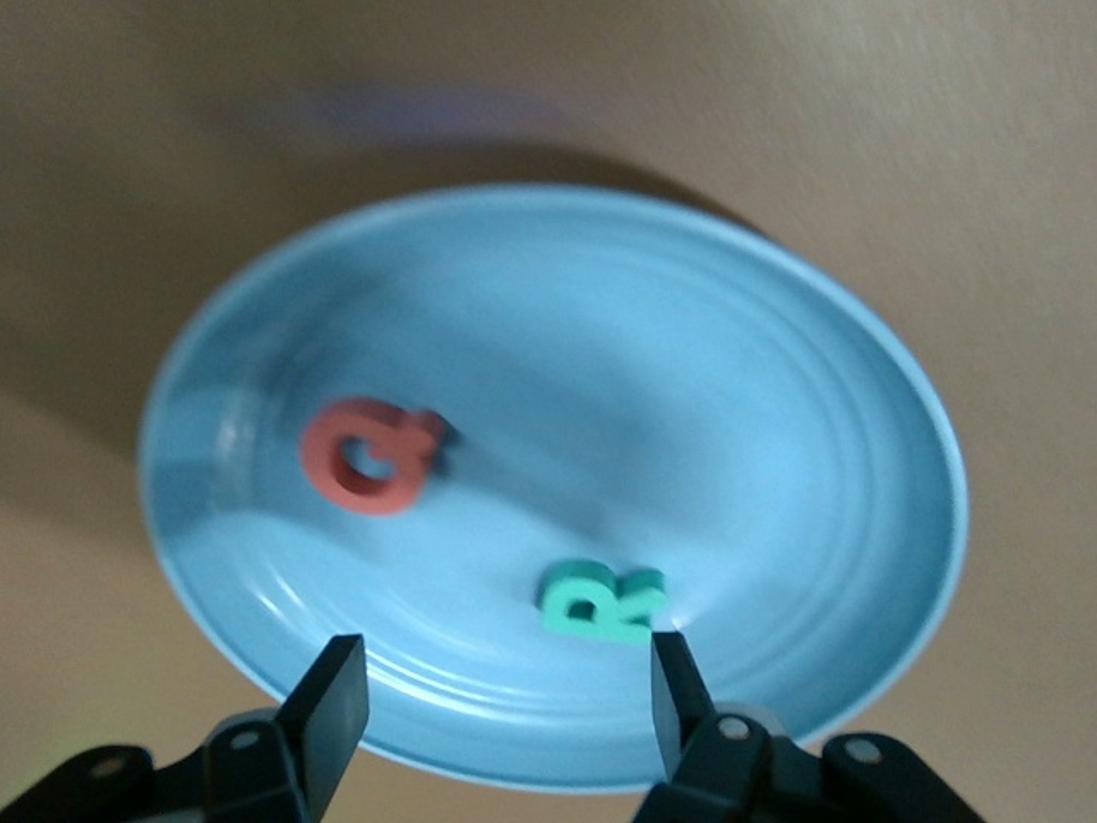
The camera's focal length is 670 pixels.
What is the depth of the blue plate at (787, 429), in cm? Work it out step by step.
Real size ≈ 18.4 cm
Edges: (143, 490), (967, 490)
Size in the image = 967 − 143 = 824 px
Depth = focal length × real size / size in the image = 670 × 18.4 / 824 = 15.0 cm
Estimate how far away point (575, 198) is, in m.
0.11
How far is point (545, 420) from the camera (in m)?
0.16
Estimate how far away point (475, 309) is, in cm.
14.6
